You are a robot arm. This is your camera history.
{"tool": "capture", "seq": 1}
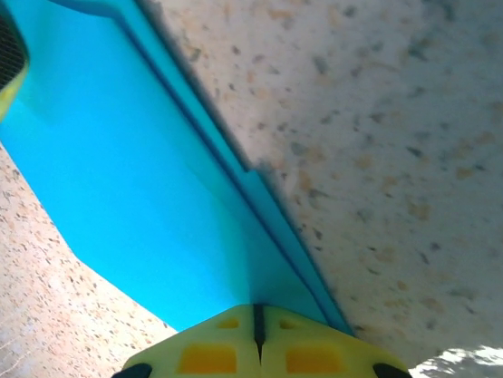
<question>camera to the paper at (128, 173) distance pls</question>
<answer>about 0.098 metres</answer>
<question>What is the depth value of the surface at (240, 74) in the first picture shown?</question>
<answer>about 0.068 metres</answer>
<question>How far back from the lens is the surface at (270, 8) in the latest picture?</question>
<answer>about 0.059 metres</answer>
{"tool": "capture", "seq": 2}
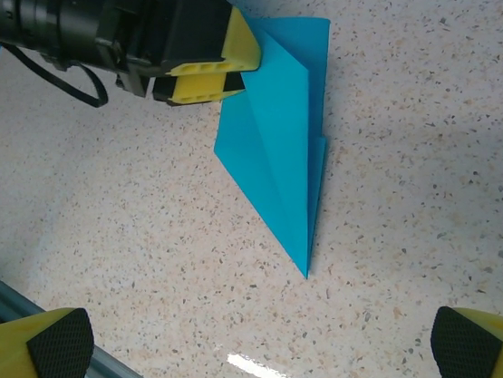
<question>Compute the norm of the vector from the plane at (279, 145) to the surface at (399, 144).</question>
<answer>about 0.076 metres</answer>
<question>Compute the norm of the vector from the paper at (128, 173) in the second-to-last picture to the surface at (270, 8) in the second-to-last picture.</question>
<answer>about 0.059 metres</answer>
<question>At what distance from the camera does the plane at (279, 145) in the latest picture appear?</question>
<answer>about 0.243 metres</answer>
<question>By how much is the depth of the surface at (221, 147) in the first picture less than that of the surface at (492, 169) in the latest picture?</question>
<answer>0.110 metres</answer>
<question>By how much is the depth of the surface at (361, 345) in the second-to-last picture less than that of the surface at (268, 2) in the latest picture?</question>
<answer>0.236 metres</answer>
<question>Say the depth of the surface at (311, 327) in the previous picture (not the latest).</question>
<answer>about 0.076 metres</answer>
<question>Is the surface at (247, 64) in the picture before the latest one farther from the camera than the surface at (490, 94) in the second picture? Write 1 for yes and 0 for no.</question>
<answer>0</answer>
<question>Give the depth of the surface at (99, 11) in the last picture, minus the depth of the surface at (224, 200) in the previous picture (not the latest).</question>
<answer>0.134 metres</answer>
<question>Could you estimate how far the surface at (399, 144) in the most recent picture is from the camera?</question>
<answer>about 0.216 metres</answer>
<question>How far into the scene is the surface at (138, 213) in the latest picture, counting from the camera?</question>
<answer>about 0.331 metres</answer>
